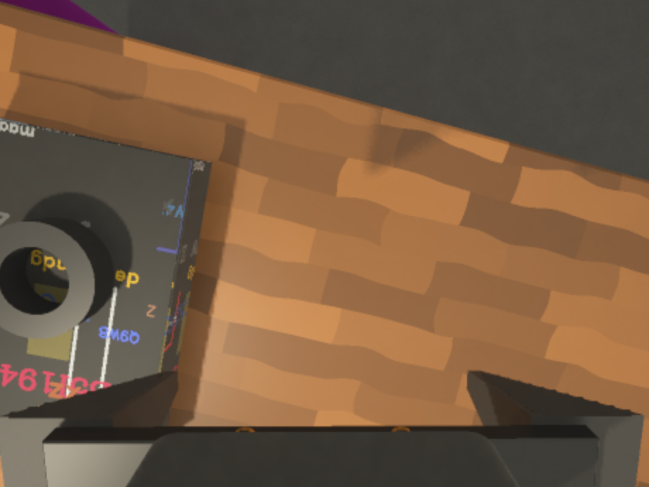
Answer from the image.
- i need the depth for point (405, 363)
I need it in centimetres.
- 26.5 centimetres
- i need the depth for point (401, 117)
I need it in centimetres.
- 24.2 centimetres
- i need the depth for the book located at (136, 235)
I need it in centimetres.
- 21.5 centimetres
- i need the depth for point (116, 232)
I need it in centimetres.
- 21.4 centimetres
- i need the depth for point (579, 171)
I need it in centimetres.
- 24.8 centimetres
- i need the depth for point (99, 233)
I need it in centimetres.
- 21.4 centimetres
